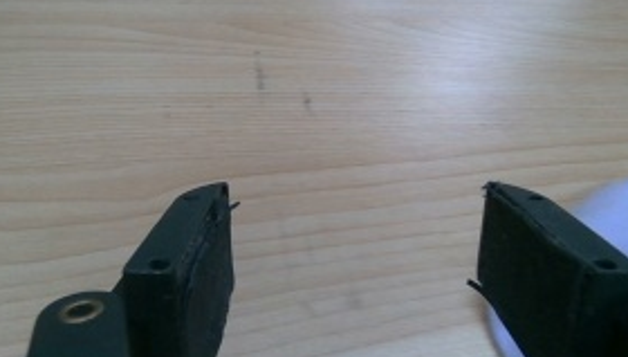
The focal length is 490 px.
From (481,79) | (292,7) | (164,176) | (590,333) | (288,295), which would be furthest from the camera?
(292,7)

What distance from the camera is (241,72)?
0.238m

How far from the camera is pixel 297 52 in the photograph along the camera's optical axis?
253 millimetres

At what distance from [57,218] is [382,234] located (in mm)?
120

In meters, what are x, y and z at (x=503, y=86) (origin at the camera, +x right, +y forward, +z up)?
(0.098, 0.256, 0.048)

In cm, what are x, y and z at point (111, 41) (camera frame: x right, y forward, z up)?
(-10.1, 24.1, 6.8)

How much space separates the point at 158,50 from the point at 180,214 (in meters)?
0.177

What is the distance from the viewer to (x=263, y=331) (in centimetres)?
15.7

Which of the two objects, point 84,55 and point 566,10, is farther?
point 566,10

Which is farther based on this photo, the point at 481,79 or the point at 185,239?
the point at 481,79

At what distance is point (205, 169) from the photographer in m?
0.196

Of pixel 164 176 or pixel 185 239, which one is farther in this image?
pixel 164 176

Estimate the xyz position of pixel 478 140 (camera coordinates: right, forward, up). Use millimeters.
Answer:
(76, 227, 18)

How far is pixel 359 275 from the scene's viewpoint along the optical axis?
17.5 cm

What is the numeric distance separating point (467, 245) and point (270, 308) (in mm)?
81

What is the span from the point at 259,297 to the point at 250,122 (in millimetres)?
84

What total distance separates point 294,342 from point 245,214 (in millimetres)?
53

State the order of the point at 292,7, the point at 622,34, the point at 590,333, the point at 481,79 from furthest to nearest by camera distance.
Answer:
the point at 622,34
the point at 292,7
the point at 481,79
the point at 590,333

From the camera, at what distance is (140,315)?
2.73 inches

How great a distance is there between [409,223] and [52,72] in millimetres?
173

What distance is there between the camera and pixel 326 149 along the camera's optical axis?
0.212 metres

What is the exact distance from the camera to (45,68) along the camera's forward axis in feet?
0.732

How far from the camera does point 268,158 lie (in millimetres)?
205
